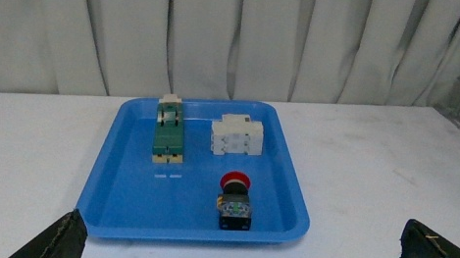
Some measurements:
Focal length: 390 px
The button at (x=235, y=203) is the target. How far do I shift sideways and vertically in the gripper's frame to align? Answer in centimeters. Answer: right 3.1, then down 22.4
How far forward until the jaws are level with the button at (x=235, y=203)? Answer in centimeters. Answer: 27.0
